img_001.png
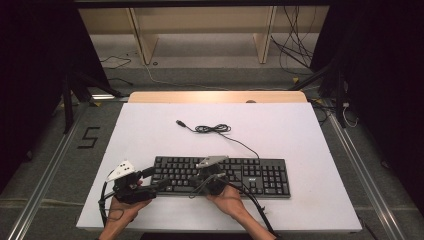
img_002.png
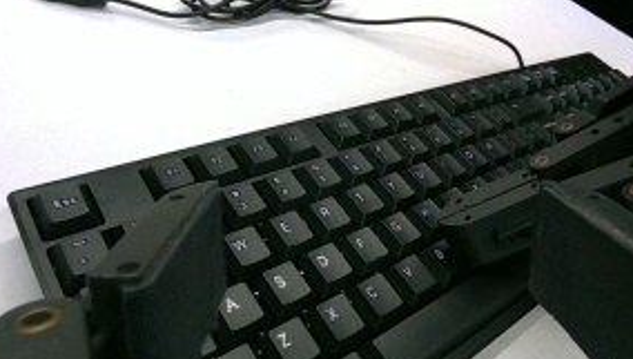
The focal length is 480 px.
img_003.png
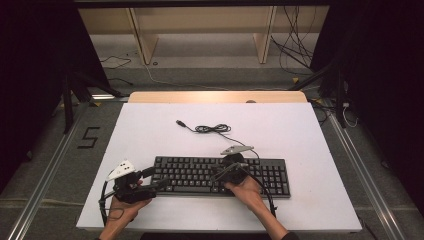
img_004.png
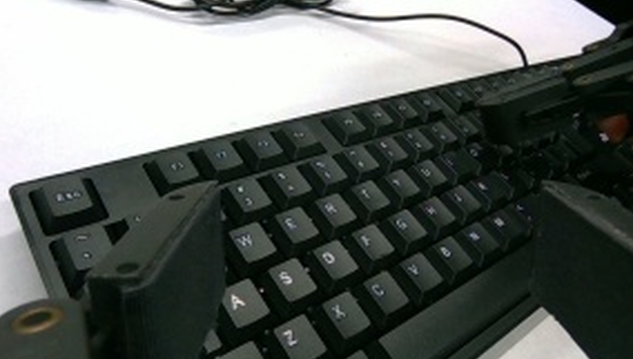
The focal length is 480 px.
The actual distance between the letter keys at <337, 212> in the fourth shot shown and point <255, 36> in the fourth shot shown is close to 6in.
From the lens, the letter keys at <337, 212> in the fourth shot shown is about 7in away.
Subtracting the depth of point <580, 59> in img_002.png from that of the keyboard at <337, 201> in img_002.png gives -7in.
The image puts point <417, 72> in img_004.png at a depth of 13in.
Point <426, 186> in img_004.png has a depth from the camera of 8in.
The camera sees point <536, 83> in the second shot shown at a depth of 12in.
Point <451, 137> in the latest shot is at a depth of 9in.
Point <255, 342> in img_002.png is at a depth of 6in.
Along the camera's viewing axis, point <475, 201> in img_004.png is 8in out.
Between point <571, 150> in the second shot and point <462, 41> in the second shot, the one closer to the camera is point <571, 150> in the second shot.
